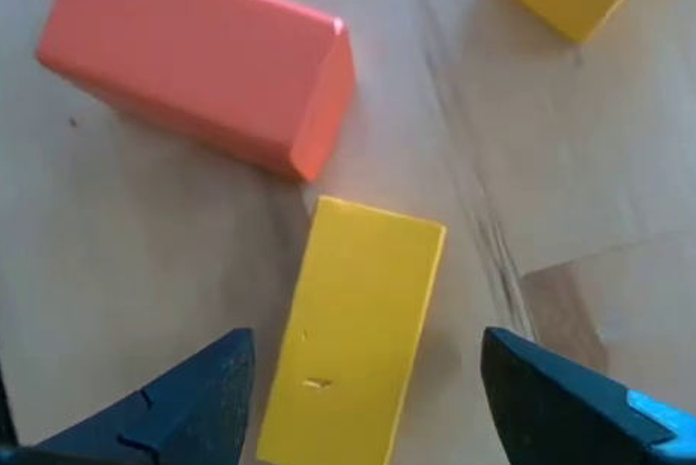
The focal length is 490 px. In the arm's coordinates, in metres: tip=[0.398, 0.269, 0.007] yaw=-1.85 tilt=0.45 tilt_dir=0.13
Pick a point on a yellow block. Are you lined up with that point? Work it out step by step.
Yellow block: at (372, 255)
Spot straight below the gripper: (374, 347)
Gap right in the picture ≈ 0.000 m
Gap up in the picture ≈ 0.020 m
Picture right, in the arm's axes = (cos(yaw), sin(yaw)) = (cos(-1.85), sin(-1.85)) = (-0.276, -0.961)
Picture up, in the arm's axes = (-sin(yaw), cos(yaw)) = (0.961, -0.276)
Move = gap right * picture right + gap up * picture up = 0.000 * (-0.276, -0.961) + 0.020 * (0.961, -0.276) = (0.019, -0.006) m
Target = tip + move = (0.398, 0.269) + (0.019, -0.006) = (0.417, 0.263) m
Distance to move = sqrt(0.019^2 + (-0.006)^2) = 0.01992 m
Lined up (within 0.02 m)? 0.01992 < 0.02, so yes
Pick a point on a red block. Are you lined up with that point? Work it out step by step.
Red block: at (224, 65)
Spot straight below the gripper: (374, 347)
Gap right in the picture ≈ -0.026 m
Gap up in the picture ≈ 0.056 m
Picture right, in the arm's axes = (cos(yaw), sin(yaw)) = (cos(-1.85), sin(-1.85)) = (-0.276, -0.961)
Picture up, in the arm's axes = (-sin(yaw), cos(yaw)) = (0.961, -0.276)
Move = gap right * picture right + gap up * picture up = -0.026 * (-0.276, -0.961) + 0.056 * (0.961, -0.276) = (0.061, 0.010) m
Target = tip + move = (0.398, 0.269) + (0.061, 0.010) = (0.459, 0.279) m
Distance to move = sqrt(0.061^2 + 0.010^2) = 0.062 m
Lined up (within 0.02 m)? 0.062 >= 0.02, so no
